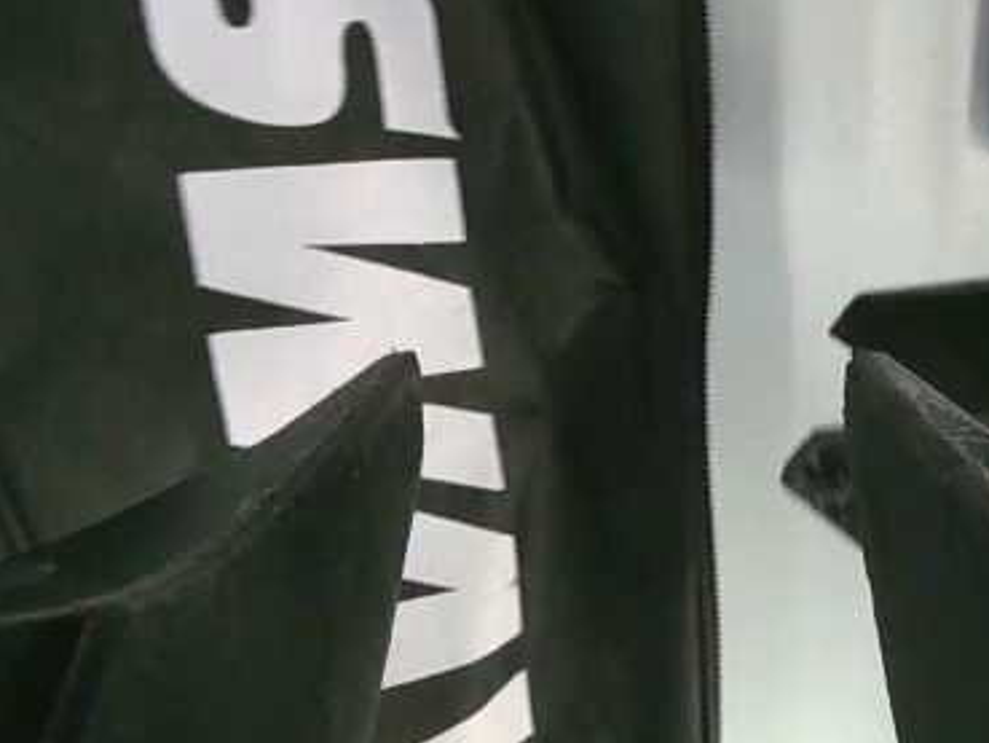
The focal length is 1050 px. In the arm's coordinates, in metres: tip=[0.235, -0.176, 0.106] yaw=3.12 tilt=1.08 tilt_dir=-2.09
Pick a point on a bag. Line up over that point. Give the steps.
Bag: at (247, 49)
Where the gripper would land: (358, 350)
Offset right in the picture ~ -0.022 m
Offset up in the picture ~ 0.060 m
Picture right, in the arm's axes = (cos(yaw), sin(yaw)) = (cos(3.12), sin(3.12)) = (-1.000, 0.022)
Picture up, in the arm's axes = (-sin(yaw), cos(yaw)) = (-0.022, -1.000)
Move = offset right * picture right + offset up * picture up = -0.022 * (-1.000, 0.022) + 0.060 * (-0.022, -1.000) = (0.021, -0.060) m
Goal = tip + move = (0.235, -0.176) + (0.021, -0.060) = (0.256, -0.236) m
Distance to move = sqrt(0.021**2 + (-0.060)**2) = 0.064 m
Lined up already (within 0.02 m)? 0.064 >= 0.02, so no
